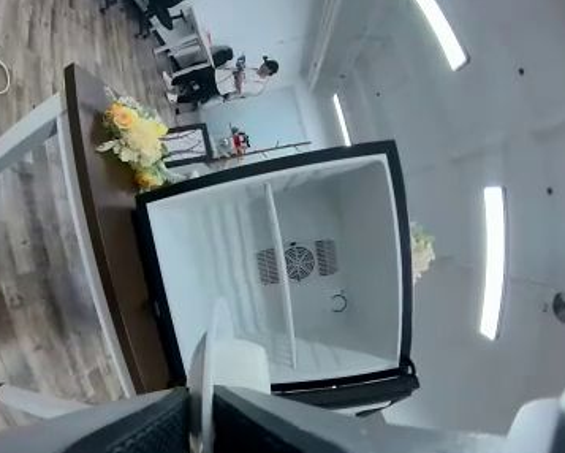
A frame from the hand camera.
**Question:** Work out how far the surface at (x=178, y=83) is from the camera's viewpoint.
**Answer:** 137.2in

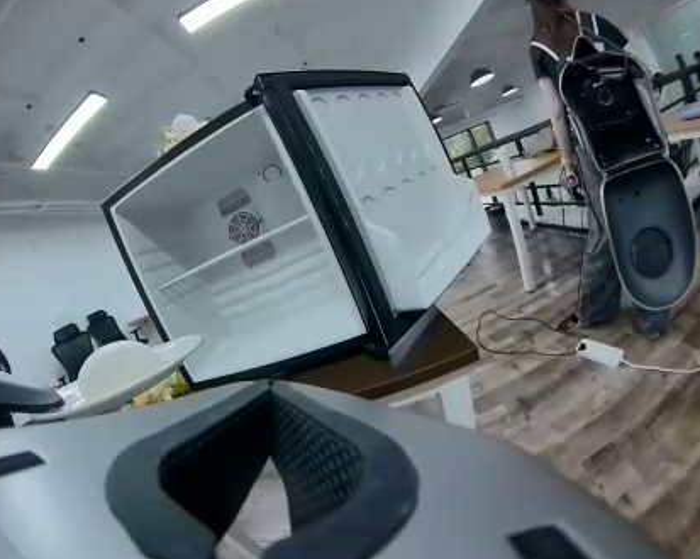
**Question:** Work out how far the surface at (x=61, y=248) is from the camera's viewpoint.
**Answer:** 88.6in

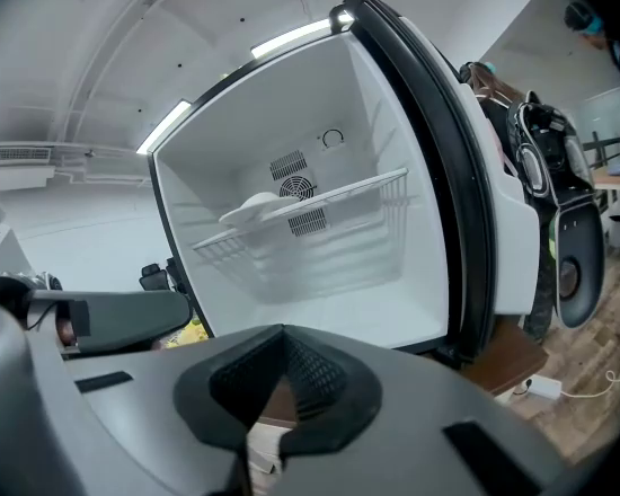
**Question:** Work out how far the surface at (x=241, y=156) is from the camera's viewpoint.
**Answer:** 14.2in

